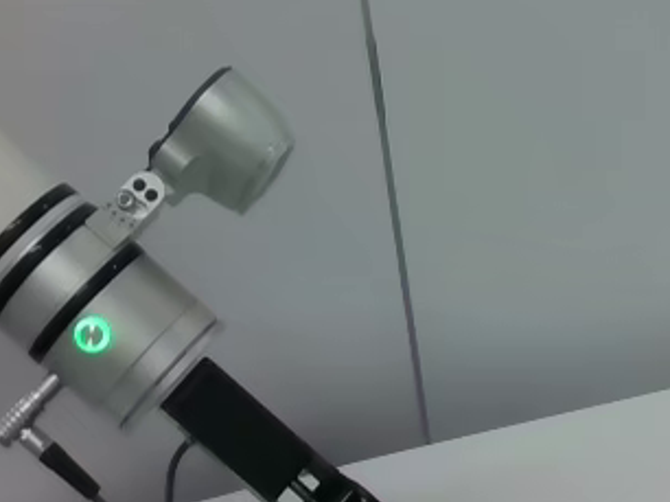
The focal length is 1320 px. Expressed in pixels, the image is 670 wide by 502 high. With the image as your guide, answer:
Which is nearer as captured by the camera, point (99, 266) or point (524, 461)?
point (99, 266)

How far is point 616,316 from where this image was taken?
31.73 inches

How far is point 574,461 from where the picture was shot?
27.06 inches

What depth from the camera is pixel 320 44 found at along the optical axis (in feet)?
2.406

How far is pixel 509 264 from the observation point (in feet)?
2.581

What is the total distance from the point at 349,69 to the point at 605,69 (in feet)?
0.496

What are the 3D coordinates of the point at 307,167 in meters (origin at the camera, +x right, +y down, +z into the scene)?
(-0.016, -0.047, 0.753)

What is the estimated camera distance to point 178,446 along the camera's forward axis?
779mm

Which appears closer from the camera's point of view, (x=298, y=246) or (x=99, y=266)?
(x=99, y=266)

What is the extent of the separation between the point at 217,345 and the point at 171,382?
303 millimetres

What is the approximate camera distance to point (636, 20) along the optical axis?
2.473 ft

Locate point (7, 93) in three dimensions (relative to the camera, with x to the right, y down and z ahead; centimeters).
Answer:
(-17.1, -8.4, 71.7)

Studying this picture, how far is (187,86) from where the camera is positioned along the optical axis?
0.730m

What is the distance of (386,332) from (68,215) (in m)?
0.344

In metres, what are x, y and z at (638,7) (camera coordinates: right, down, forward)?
(0.175, -0.141, 0.752)

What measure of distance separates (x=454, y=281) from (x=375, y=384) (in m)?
0.077

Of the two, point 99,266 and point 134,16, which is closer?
point 99,266

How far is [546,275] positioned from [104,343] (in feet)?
1.267

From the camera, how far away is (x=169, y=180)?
0.501 meters

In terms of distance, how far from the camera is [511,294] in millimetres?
792

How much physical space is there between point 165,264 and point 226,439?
29.3 cm
